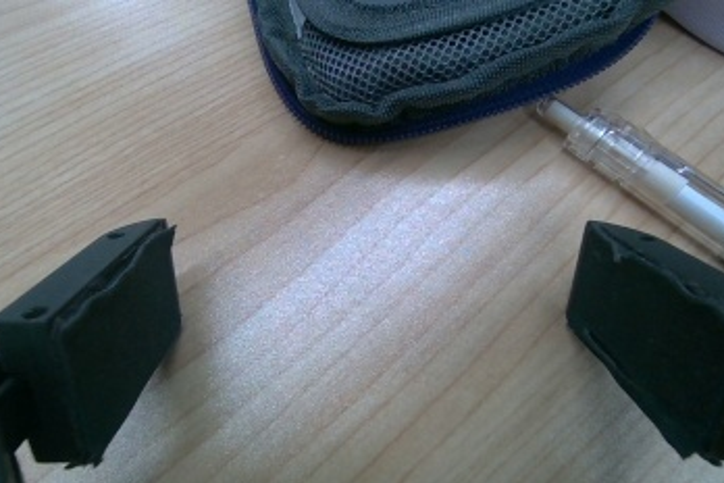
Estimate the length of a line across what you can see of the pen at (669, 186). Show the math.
Real size ≈ 1.3 cm
Opposite edges: (653, 210), (686, 164)
Size in the image = √((686 − 653)² + (210 − 164)²) = 57 px
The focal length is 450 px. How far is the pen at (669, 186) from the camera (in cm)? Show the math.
Depth = focal length × real size ÷ size in the image = 450 × 1.3 ÷ 57 = 10.3 cm
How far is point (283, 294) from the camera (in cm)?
10.1
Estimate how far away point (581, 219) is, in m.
0.110
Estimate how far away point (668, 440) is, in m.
0.065
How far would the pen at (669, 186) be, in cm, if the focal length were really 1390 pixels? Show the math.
Depth = focal length × real size ÷ size in the image = 1390 × 1.3 ÷ 57 = 31.7 cm
